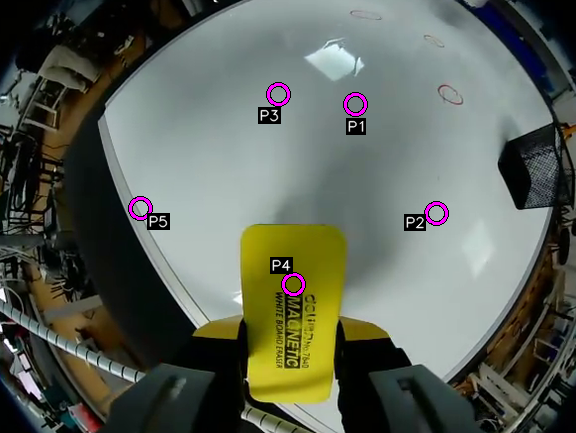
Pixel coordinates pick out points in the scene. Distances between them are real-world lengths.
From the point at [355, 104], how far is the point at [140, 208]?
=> 22.8 cm.
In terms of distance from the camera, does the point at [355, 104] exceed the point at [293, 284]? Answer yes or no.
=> Yes.
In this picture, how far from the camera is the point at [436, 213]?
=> 15.1 cm.
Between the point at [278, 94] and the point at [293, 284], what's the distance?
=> 16.3 cm.
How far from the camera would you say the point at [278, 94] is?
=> 16.8 cm.
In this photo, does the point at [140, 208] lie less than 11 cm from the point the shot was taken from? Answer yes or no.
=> No.
